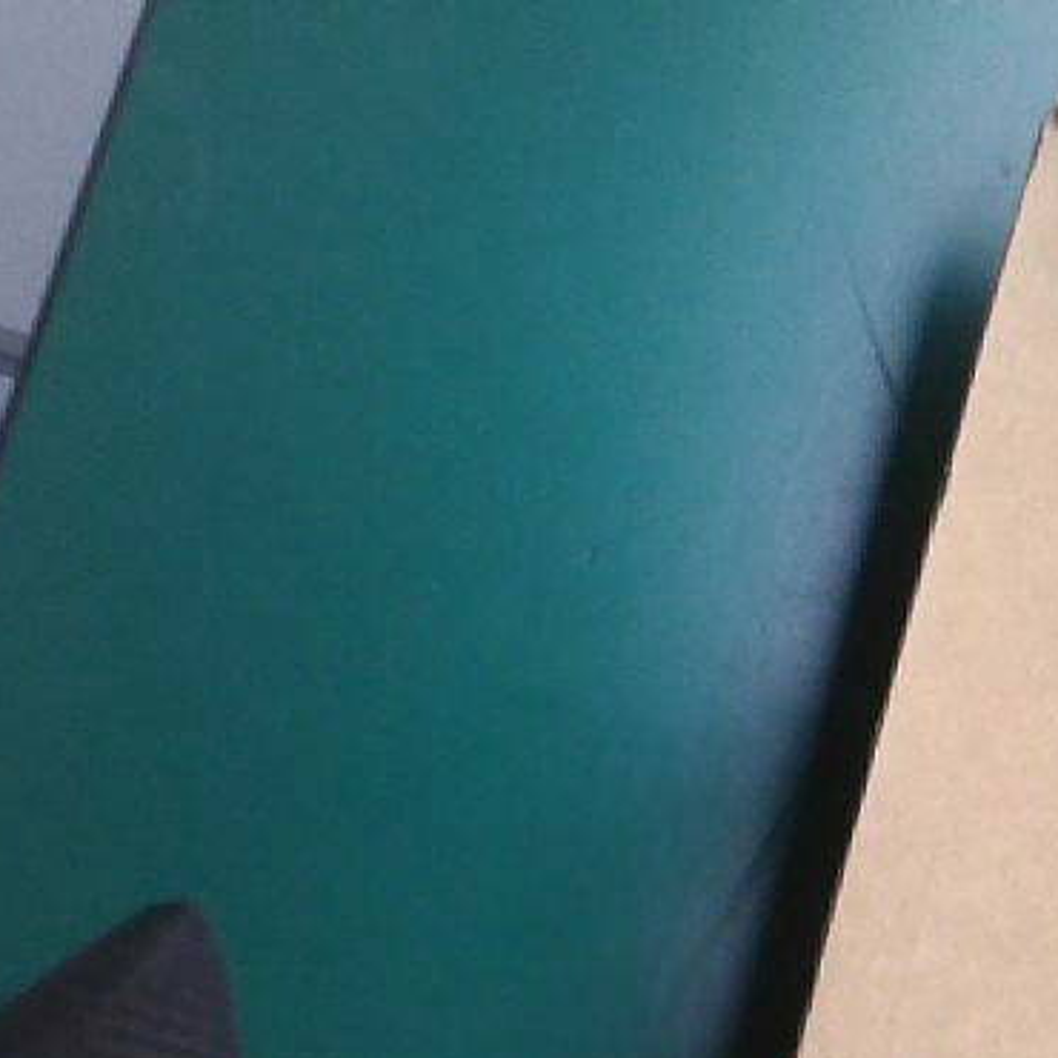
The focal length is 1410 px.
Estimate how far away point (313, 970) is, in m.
0.288
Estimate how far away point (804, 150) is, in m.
0.303
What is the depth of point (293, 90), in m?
0.296
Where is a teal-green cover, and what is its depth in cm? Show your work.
Position in the image: (398, 601)
Edges: (11, 429), (811, 738)
Apparent size = √((811 − 11)² + (738 − 429)²) = 858 px
True size ≈ 17.5 cm
Distance = focal length × true size / apparent size = 1410 × 17.5 / 858 = 28.8 cm
